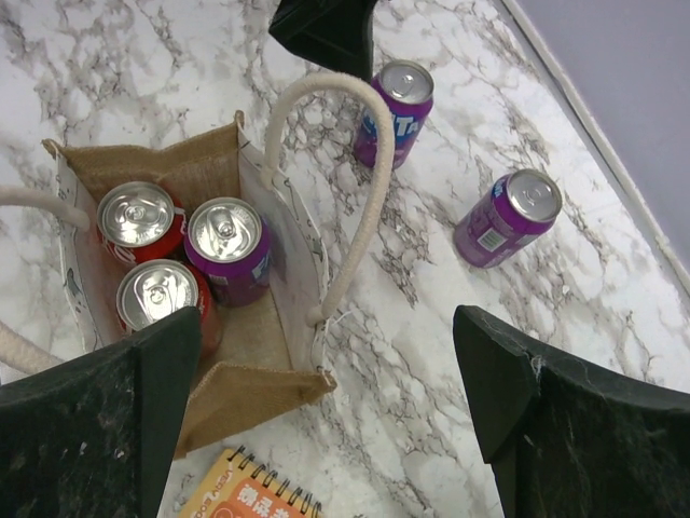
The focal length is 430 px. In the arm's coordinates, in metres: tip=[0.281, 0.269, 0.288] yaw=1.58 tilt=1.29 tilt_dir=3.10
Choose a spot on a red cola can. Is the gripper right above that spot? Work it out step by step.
Red cola can: pixel (142, 221)
Where the gripper would land: (298, 369)
Error right in the picture: about -0.115 m
Error up in the picture: about 0.108 m
Picture right, in the arm's axes = (cos(yaw), sin(yaw)) = (cos(1.58), sin(1.58)) = (-0.009, 1.000)
Picture up, in the arm's axes = (-sin(yaw), cos(yaw)) = (-1.000, -0.009)
Move = error right * picture right + error up * picture up = -0.115 * (-0.009, 1.000) + 0.108 * (-1.000, -0.009) = (-0.107, -0.116) m
New position = tip + move = (0.281, 0.269) + (-0.107, -0.116) = (0.174, 0.153) m
Length of the move = sqrt((-0.107)^2 + (-0.116)^2) = 0.158 m
Lined up (within 0.02 m)? 0.158 >= 0.02, so no
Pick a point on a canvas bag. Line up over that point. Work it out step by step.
Canvas bag: pixel (264, 372)
Where the gripper would land: (298, 369)
Error right in the picture: about -0.020 m
Error up in the picture: about -0.003 m
Picture right, in the arm's axes = (cos(yaw), sin(yaw)) = (cos(1.58), sin(1.58)) = (-0.009, 1.000)
Picture up, in the arm's axes = (-sin(yaw), cos(yaw)) = (-1.000, -0.009)
Move = error right * picture right + error up * picture up = -0.020 * (-0.009, 1.000) + (-0.003) * (-1.000, -0.009) = (0.003, -0.020) m
New position = tip + move = (0.281, 0.269) + (0.003, -0.020) = (0.284, 0.249) m
Length of the move = sqrt(0.003^2 + (-0.020)^2) = 0.02022 m
Already lined up (within 0.02 m)? 0.02022 >= 0.02, so no
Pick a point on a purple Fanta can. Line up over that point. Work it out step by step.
Purple Fanta can: pixel (521, 207)
Where the gripper would land: (298, 369)
Error right in the picture: about 0.194 m
Error up in the picture: about 0.145 m
Picture right, in the arm's axes = (cos(yaw), sin(yaw)) = (cos(1.58), sin(1.58)) = (-0.009, 1.000)
Picture up, in the arm's axes = (-sin(yaw), cos(yaw)) = (-1.000, -0.009)
Move = error right * picture right + error up * picture up = 0.194 * (-0.009, 1.000) + 0.145 * (-1.000, -0.009) = (-0.147, 0.193) m
New position = tip + move = (0.281, 0.269) + (-0.147, 0.193) = (0.134, 0.462) m
Length of the move = sqrt((-0.147)^2 + 0.193^2) = 0.243 m
Already lined up (within 0.02 m)? 0.243 >= 0.02, so no
